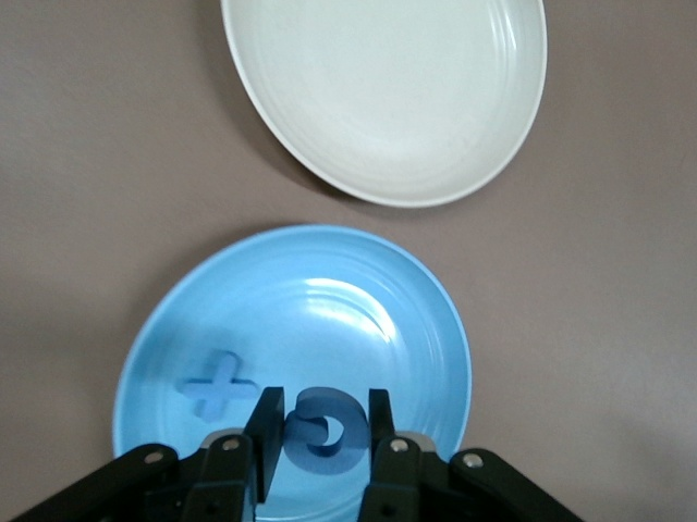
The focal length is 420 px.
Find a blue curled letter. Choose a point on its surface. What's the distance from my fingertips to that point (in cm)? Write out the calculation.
Where the fingertips would meet: at (325, 425), depth ≈ 16.4 cm
Blue curled letter: at (306, 435), depth ≈ 15.4 cm
Forward = object depth - fingertip depth = 15.4 - 16.4 = -1.0 cm
Right of the fingertips ≈ -0.6 cm
Down from the fingertips ≈ 0.0 cm
Straight-line distance = sqrt(forward^2 + right^2 + down^2) = sqrt((-1.0)^2 + (-0.6)^2 + 0.0^2) = 1.2 cm
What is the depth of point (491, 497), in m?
0.095
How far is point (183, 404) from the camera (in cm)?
21.9
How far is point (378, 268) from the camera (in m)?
0.243
